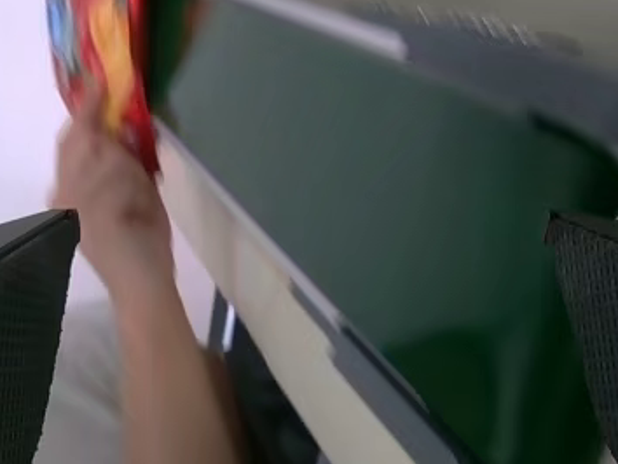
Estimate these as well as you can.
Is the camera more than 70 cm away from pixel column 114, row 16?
no
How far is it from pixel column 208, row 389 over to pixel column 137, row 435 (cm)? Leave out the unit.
5.4
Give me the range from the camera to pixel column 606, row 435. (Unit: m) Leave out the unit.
0.093
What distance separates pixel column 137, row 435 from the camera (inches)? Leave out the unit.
17.6
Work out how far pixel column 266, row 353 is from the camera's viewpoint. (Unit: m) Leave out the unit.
0.508
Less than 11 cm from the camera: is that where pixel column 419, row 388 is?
no
